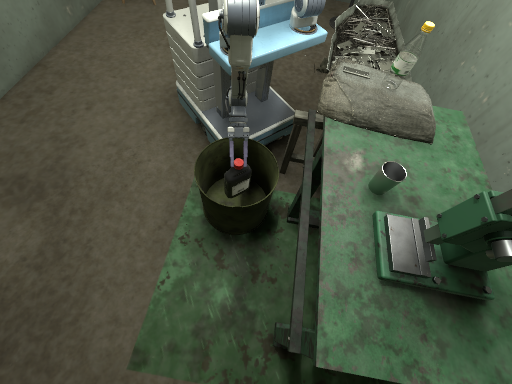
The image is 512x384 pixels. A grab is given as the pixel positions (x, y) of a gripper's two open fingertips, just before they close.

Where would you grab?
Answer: [[371, 172], [395, 191]]

